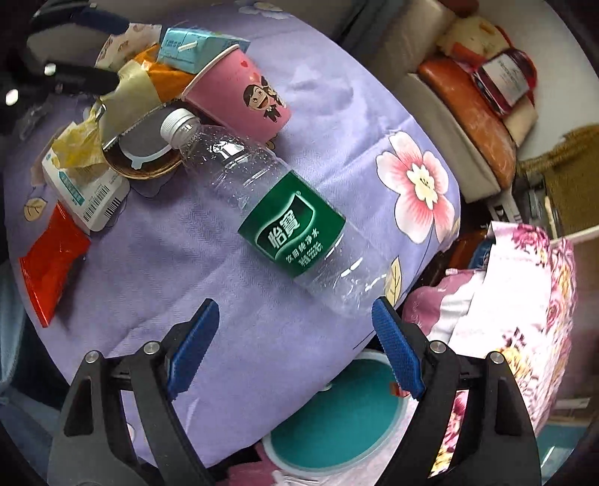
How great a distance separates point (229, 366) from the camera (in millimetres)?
173

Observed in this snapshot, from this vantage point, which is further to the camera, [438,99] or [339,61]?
[438,99]

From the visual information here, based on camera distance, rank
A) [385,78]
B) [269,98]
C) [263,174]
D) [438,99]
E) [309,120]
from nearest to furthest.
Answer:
[263,174] < [269,98] < [309,120] < [438,99] < [385,78]

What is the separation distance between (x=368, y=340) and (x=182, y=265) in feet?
0.645

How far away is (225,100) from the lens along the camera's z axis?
147 millimetres

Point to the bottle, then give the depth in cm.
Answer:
[291,228], 14.7 cm

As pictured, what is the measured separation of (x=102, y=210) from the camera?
0.489 feet

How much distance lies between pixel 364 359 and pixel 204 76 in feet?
1.163

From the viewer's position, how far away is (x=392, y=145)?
263mm

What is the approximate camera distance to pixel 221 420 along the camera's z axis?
15.9cm

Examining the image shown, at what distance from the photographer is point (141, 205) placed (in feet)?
0.573

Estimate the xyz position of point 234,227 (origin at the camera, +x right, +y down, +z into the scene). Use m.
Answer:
(-0.054, -0.012, 0.197)

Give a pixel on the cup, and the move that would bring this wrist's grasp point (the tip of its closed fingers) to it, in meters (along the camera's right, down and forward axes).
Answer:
(244, 97), offset (-0.042, -0.150, 0.023)

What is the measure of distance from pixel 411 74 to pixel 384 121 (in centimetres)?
71.6

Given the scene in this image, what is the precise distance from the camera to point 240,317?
0.185 m

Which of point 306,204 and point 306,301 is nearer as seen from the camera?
point 306,204

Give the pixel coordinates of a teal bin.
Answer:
(337, 422)

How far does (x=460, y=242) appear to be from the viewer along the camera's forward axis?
2.397 feet

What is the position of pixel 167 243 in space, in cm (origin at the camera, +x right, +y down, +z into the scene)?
(-11.1, 0.2, 17.8)

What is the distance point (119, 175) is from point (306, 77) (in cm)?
25.5
